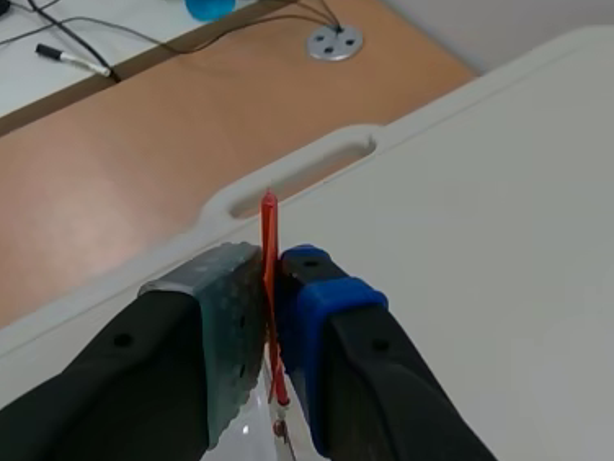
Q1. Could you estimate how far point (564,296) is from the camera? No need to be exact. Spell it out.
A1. three hundred thirty-nine millimetres

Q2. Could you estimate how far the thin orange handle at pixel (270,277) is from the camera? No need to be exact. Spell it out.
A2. one hundred twenty-eight millimetres

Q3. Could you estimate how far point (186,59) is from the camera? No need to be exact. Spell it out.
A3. eight hundred sixty-nine millimetres

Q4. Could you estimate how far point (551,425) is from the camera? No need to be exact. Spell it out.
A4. two hundred ninety-eight millimetres

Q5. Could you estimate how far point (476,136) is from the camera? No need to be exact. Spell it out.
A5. four hundred sixteen millimetres

